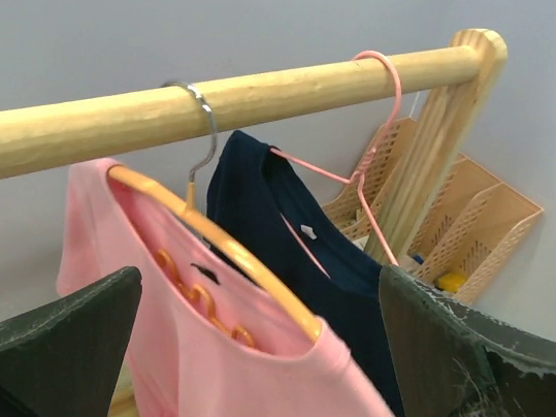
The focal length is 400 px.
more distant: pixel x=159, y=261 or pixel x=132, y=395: pixel x=132, y=395
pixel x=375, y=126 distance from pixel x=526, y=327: 49.4 centimeters
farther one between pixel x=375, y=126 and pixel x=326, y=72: pixel x=375, y=126
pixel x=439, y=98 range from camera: 35.1 centimeters
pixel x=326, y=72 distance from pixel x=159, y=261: 20.5 centimeters
